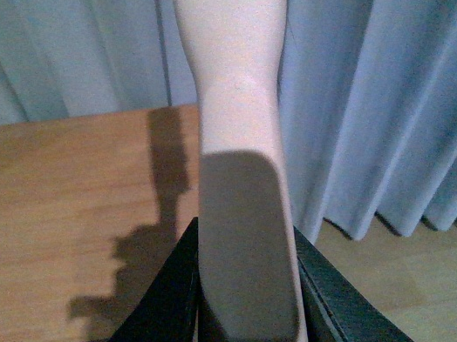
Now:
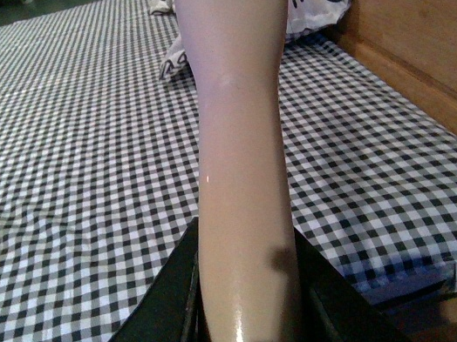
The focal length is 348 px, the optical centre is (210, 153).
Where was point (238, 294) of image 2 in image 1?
moved
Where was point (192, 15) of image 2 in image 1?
moved
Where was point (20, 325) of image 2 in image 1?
out of view
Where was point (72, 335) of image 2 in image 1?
out of view
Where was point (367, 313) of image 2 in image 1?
on the gripper
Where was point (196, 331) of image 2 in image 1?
on the gripper
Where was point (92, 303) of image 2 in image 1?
out of view
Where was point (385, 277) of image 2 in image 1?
out of view
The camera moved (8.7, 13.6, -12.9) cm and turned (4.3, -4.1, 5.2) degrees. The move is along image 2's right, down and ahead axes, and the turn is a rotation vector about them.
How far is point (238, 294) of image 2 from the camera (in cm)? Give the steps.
Match in image 1: it moved, so can't triangulate
Depth ≈ 7.2 cm
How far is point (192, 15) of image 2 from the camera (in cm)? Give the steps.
Match in image 1: it moved, so can't triangulate
Depth ≈ 10.6 cm
